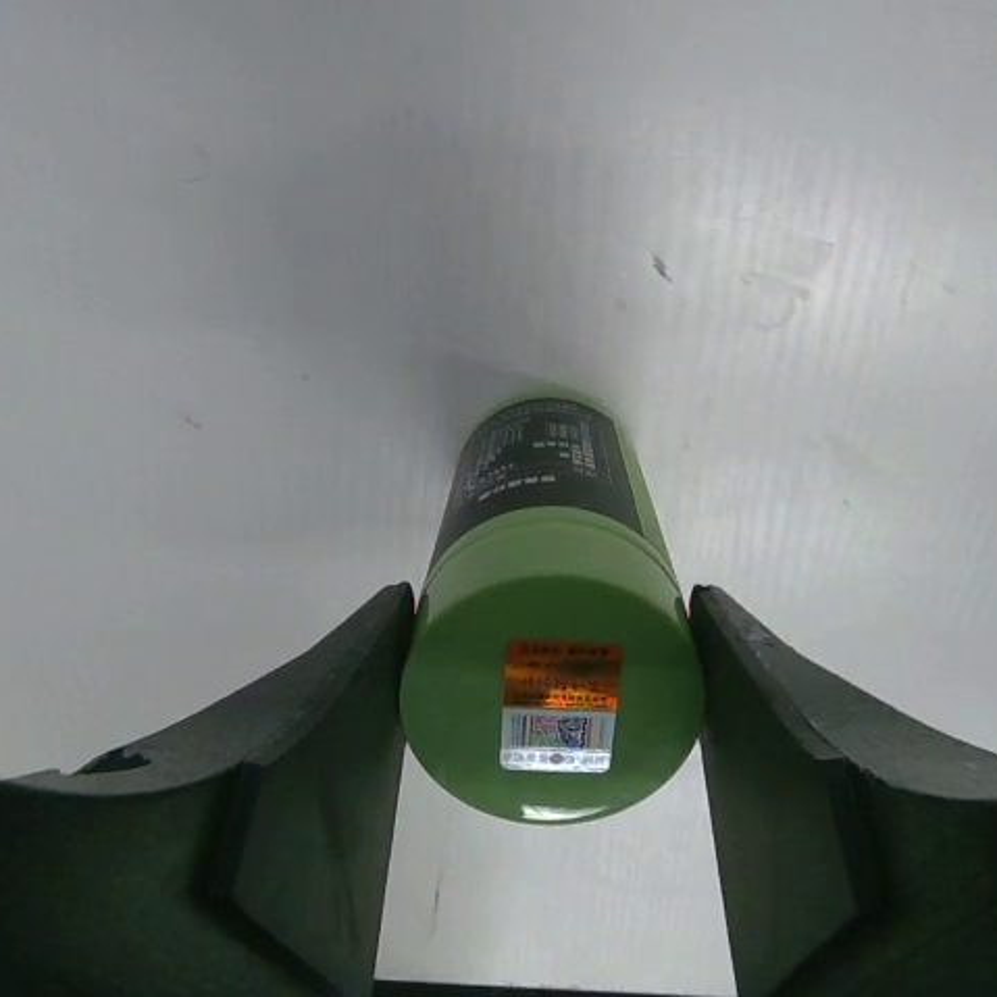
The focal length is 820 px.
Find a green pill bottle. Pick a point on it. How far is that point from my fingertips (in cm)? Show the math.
Where the fingertips would meet: at (555, 604), depth ≈ 14.9 cm
Green pill bottle: at (552, 679), depth ≈ 13.1 cm
Forward = object depth - fingertip depth = 13.1 - 14.9 = -1.8 cm
Right of the fingertips ≈ 0.0 cm
Down from the fingertips ≈ 1.0 cm
Straight-line distance = √(forward² + right² + down²) = √((-1.8)² + 0.0² + 1.0²) = 2.1 cm
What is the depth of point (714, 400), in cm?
22.2
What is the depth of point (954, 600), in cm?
24.9
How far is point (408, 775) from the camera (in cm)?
27.1
